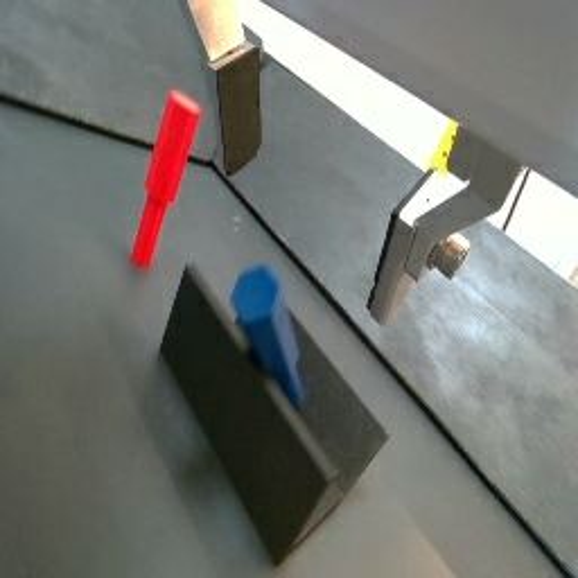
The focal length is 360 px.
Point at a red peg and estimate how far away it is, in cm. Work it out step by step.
Position in the image: (181, 118)
Opposite edges: (146, 175), (179, 184)
Apparent size = sqrt((179 - 146)**2 + (184 - 175)**2) = 34 px
Actual size ~ 2.3 cm
Depth = focal length * actual size / apparent size = 360 * 2.3 / 34 = 24.4 cm
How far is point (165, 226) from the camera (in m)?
0.34
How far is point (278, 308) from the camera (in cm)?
15.6
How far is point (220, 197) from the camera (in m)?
0.47
